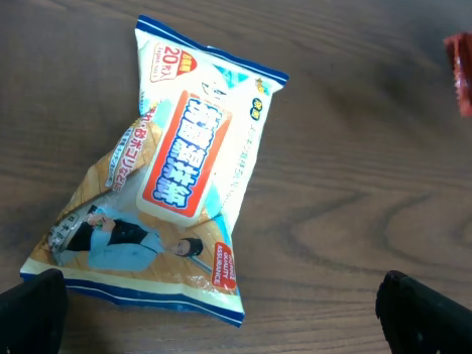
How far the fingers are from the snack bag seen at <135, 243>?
121 mm.
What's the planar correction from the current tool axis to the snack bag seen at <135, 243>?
Left: 52 mm, down: 57 mm.
